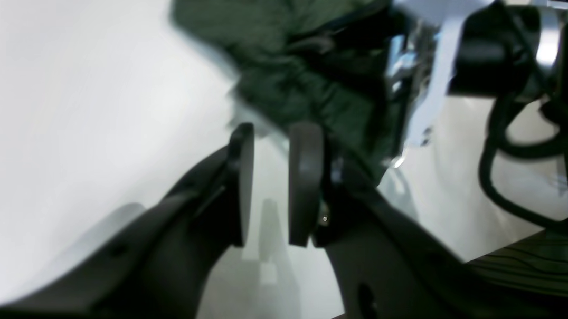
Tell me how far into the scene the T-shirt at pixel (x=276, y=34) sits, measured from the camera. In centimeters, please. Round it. 24 cm.
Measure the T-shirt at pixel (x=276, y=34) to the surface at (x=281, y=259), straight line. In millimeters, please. 187 mm.
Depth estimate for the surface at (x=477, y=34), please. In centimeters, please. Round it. 19 cm.
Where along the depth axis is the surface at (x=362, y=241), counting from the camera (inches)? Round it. 3 in.
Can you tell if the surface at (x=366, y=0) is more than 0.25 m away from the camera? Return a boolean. True
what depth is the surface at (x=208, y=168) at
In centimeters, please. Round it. 9 cm.
